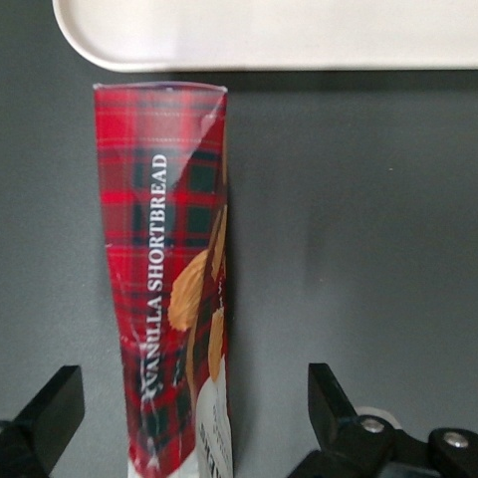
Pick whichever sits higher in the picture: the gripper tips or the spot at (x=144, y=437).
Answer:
The gripper tips
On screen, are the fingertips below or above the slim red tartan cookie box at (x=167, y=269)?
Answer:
Below
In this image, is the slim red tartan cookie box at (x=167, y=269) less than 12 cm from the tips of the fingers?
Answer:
Yes
